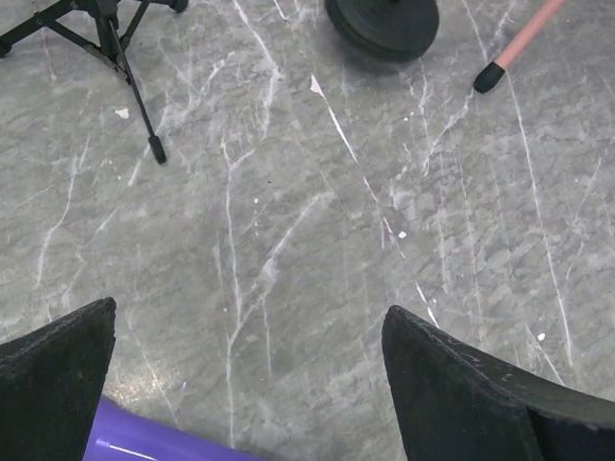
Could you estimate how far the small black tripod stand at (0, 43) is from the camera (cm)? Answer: 37.3 cm
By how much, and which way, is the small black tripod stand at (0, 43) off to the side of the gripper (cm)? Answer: left: 21.5 cm
